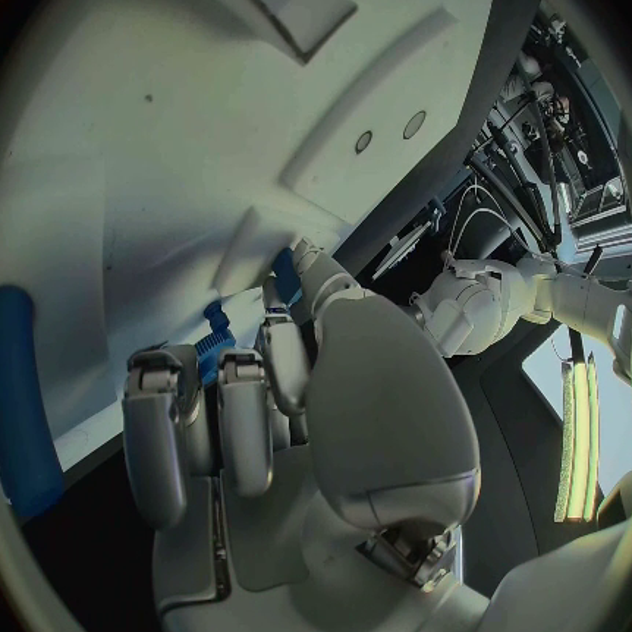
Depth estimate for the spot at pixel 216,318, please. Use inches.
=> 5.0
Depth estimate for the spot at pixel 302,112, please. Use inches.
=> 2.6
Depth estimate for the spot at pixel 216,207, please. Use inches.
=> 2.9
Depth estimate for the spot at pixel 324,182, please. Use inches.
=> 4.0
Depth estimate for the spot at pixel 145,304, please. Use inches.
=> 3.0
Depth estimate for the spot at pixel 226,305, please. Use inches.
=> 5.8
